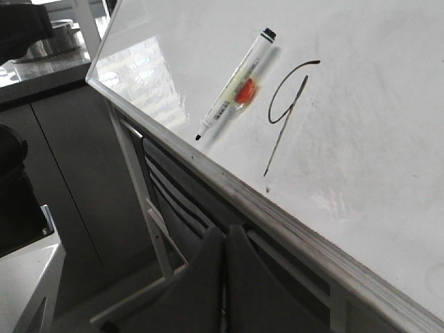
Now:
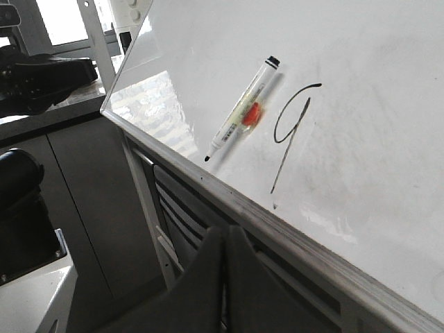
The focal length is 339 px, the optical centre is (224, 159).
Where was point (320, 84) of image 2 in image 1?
[319, 62]
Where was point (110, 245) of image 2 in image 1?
[100, 215]
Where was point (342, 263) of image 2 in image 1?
[335, 251]
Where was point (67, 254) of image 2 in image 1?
[54, 231]
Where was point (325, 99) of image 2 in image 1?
[323, 78]
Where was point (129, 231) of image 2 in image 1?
[119, 202]
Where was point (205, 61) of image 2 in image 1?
[196, 30]
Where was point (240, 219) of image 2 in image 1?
[232, 200]
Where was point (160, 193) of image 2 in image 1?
[150, 167]
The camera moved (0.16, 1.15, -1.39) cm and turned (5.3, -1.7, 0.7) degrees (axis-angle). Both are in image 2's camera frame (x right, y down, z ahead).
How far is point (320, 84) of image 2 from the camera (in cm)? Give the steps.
Same point in image 1: (319, 62)
Lens distortion: small
Corrected for the turn = (319, 62) rotated by (-5.3, 1.7, -0.7) degrees = (327, 93)
Parallax in y = 93 − 84 = 9 px, too small to triangulate
Estimated depth ≈ 32.9 cm
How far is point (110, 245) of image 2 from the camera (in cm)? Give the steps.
Same point in image 1: (100, 215)
Lens distortion: small
Corrected for the turn = (100, 215) rotated by (-5.3, 1.7, -0.7) degrees = (110, 249)
Parallax in y = 249 − 245 = 4 px, too small to triangulate
Estimated depth ≈ 123.6 cm
